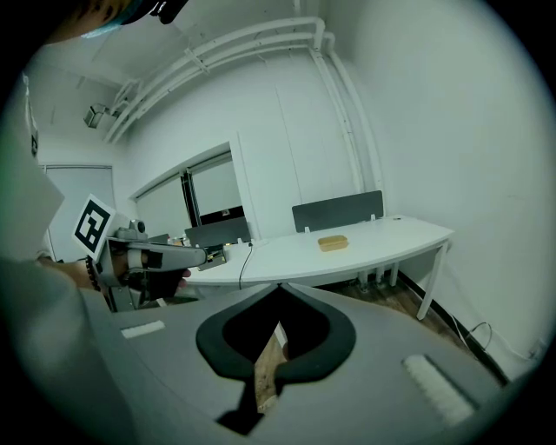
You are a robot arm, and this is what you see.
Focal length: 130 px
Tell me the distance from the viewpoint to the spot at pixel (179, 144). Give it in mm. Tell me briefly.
The distance from the camera to the spot at pixel (179, 144) is 1242 millimetres.
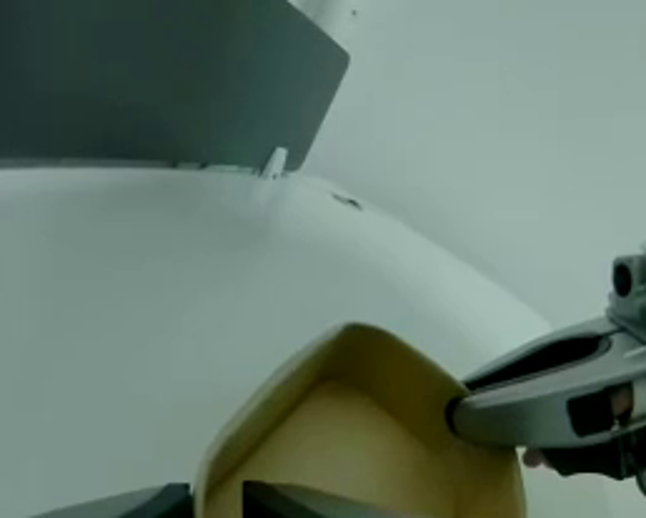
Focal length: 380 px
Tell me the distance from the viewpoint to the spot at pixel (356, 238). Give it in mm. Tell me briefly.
The distance from the camera to the spot at pixel (356, 238) is 576 millimetres.
